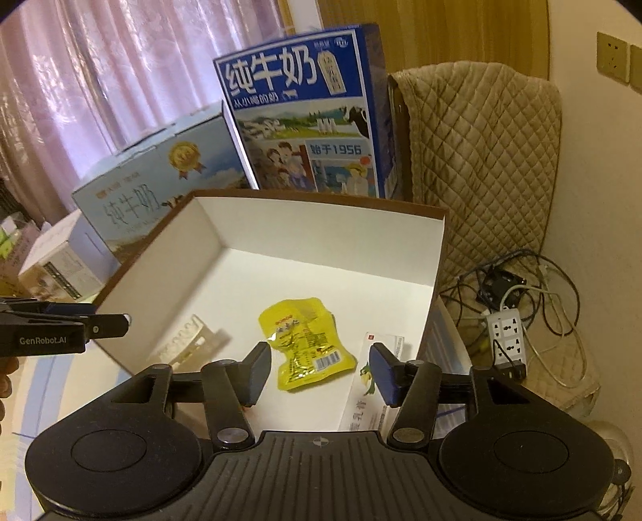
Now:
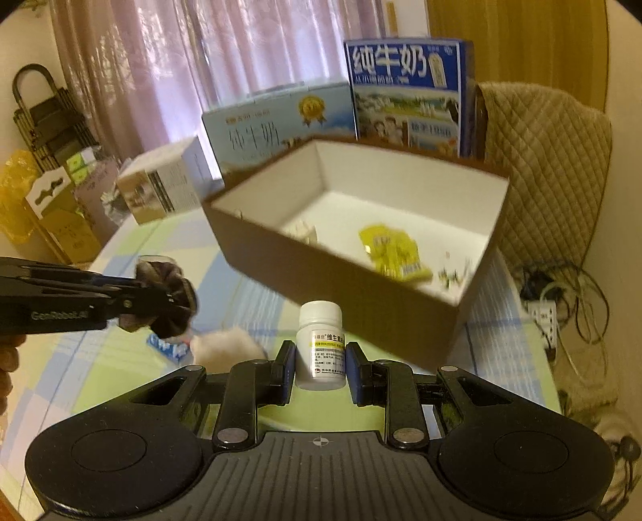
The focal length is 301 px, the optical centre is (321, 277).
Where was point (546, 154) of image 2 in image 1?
[486, 142]
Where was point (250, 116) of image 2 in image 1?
[120, 183]
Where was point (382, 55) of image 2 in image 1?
[259, 67]
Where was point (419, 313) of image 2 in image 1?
hidden
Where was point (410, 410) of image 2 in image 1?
on the gripper
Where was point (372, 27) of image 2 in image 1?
[273, 25]
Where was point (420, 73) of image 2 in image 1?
[310, 80]
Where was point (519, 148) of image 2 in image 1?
[452, 143]
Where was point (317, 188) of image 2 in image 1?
[215, 247]
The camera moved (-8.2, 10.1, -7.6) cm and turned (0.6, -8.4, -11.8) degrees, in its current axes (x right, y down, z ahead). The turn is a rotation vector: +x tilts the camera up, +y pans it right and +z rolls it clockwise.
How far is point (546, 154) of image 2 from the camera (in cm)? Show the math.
Match in image 1: (486, 142)
Lens distortion: too large to triangulate
Estimated depth ≈ 49.6 cm
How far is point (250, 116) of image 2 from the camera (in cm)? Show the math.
Match in image 1: (120, 183)
Lens distortion: too large to triangulate
Estimated depth ≈ 47.3 cm
